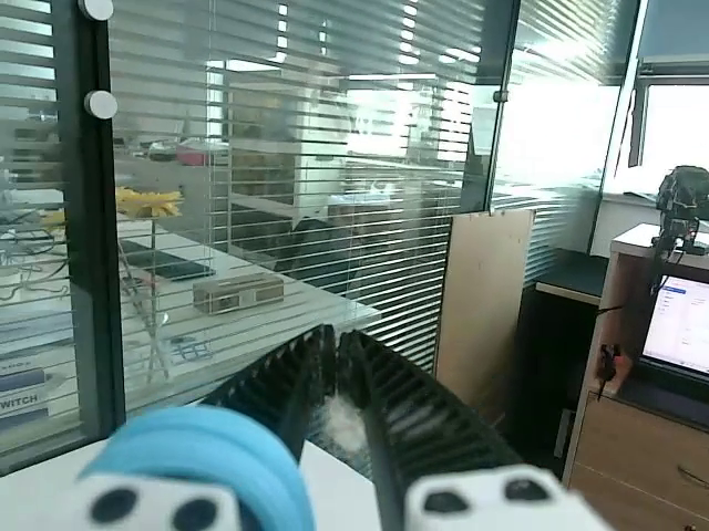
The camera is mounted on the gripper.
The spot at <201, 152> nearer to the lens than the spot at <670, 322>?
yes
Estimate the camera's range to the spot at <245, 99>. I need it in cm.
71.1
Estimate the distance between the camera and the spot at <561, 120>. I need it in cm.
148.5
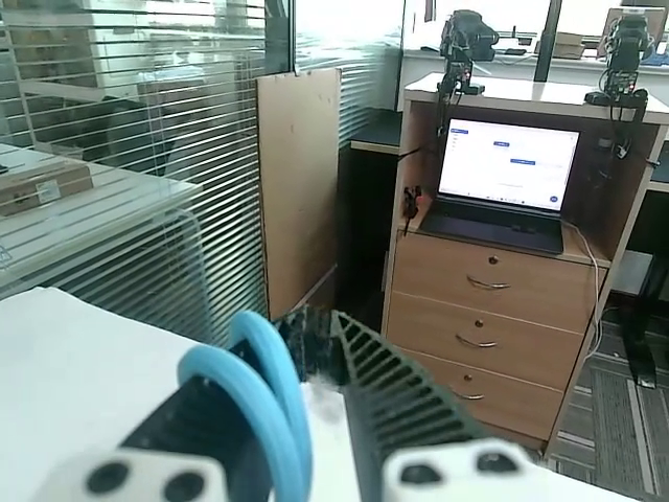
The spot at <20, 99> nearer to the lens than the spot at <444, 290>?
yes
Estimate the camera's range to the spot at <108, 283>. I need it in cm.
83.8
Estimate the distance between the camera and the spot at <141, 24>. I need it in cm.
78.4
